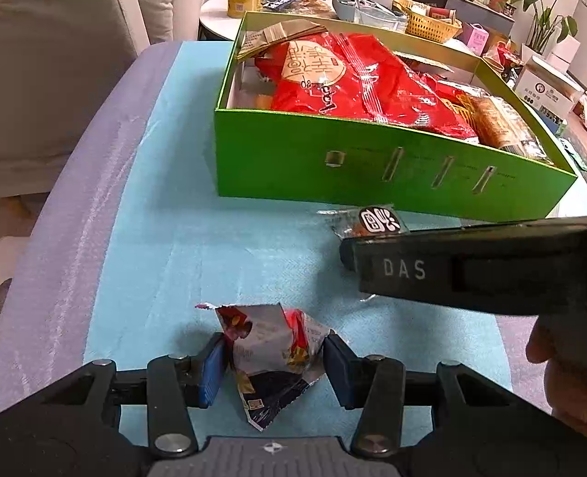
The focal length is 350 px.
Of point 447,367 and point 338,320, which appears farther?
point 338,320

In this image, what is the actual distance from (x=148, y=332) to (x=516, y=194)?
26.8 cm

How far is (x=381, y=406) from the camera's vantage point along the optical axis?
0.07 metres

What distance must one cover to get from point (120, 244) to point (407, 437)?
0.648ft

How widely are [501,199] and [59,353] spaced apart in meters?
0.31

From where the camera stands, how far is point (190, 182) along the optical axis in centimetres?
23.4

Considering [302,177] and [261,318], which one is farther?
[302,177]

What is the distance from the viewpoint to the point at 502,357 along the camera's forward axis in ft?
0.59

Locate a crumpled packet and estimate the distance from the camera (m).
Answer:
(273, 359), 0.134 m

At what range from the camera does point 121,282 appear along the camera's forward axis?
18.1cm

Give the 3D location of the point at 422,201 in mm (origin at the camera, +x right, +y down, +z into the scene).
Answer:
(92, -27, 234)

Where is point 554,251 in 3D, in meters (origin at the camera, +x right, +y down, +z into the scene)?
(0.059, 0.002, 0.062)

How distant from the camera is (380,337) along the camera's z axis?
18.2 cm

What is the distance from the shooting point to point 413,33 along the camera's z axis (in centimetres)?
81.5

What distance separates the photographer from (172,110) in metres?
0.29

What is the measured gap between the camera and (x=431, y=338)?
18.5cm

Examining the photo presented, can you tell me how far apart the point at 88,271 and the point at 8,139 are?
0.62 m
